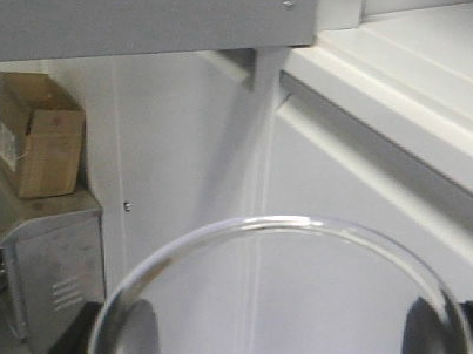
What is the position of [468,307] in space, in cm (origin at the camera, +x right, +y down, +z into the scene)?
(4.2, 2.4, 10.1)

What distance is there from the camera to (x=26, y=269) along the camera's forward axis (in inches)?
51.41

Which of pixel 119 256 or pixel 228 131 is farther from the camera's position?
pixel 119 256

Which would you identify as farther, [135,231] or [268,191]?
[135,231]

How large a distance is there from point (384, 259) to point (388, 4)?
0.55 m

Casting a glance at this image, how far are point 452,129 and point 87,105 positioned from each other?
0.92 m

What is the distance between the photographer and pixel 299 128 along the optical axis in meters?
0.55

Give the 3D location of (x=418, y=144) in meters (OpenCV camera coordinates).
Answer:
(0.133, -0.024, 0.416)

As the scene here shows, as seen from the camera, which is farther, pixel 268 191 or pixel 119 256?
pixel 119 256

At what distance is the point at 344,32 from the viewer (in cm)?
54.4

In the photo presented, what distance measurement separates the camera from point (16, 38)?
418 mm

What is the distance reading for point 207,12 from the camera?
0.46m

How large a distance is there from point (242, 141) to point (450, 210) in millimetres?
289

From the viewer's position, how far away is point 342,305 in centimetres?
13.2

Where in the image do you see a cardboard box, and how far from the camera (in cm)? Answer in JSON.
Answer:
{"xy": [38, 128], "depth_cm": 123.1}

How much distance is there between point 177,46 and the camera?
46.7cm

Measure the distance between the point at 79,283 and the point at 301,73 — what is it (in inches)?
40.88

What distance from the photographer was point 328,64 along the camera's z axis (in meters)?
0.50
